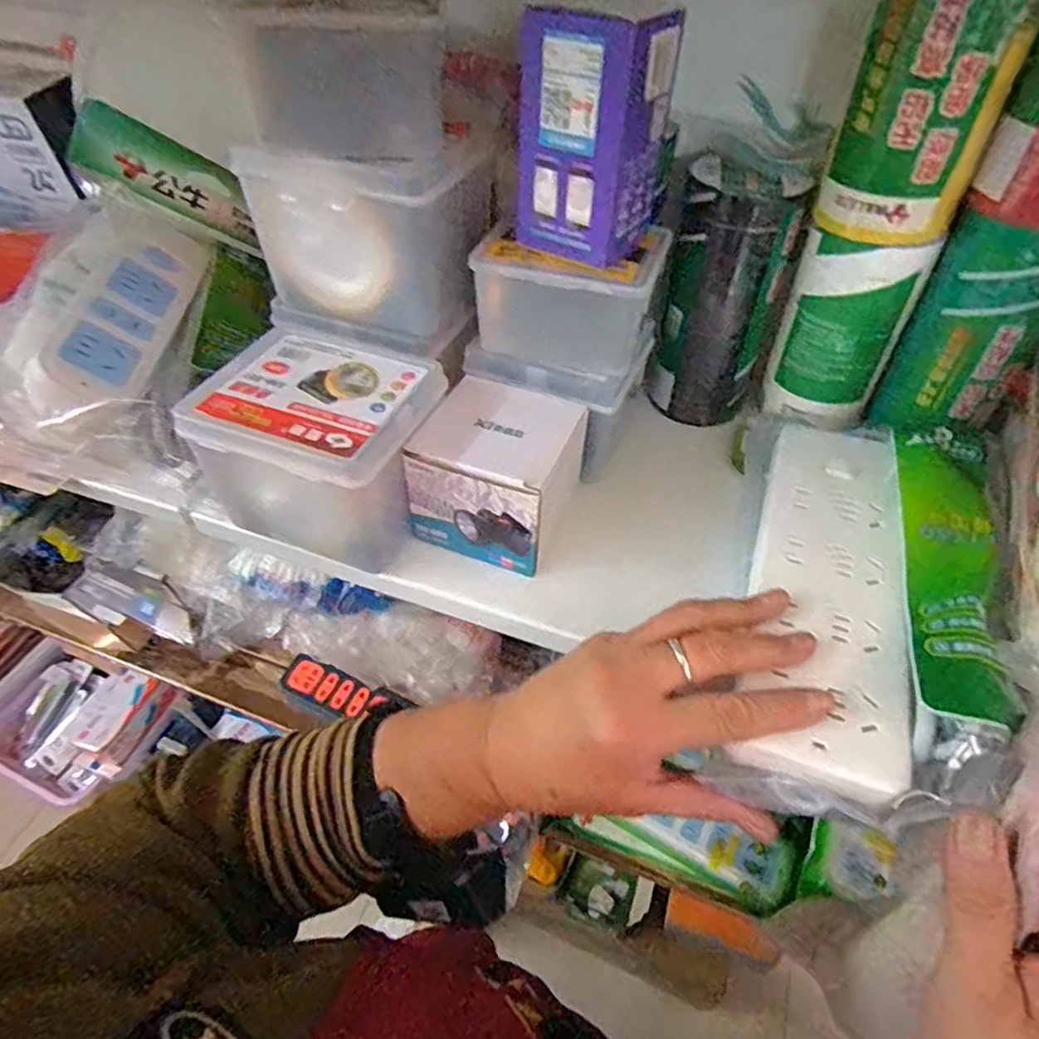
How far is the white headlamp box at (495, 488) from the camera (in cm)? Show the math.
Endpoints: (519, 387), (462, 556)
Real size ≈ 10.5 cm
Size in the image = √((519 − 462)² + (556 − 387)²) = 178 px
Focal length ≈ 620 px
Distance from the camera = focal length × real size / size in the image = 620 × 10.5 / 178 = 36.6 cm
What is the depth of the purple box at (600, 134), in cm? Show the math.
Endpoints: (610, 0), (565, 259)
Real size ≈ 13.1 cm
Size in the image = √((610 − 565)² + (259 − 0)²) = 263 px
Distance from the camera = focal length × real size / size in the image = 620 × 13.1 / 263 = 30.9 cm
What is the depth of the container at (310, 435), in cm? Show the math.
Endpoints: (172, 411), (403, 472)
Real size ≈ 14.0 cm
Size in the image = √((403 − 172)² + (472 − 411)²) = 239 px
Distance from the camera = focal length × real size / size in the image = 620 × 14.0 / 239 = 36.3 cm
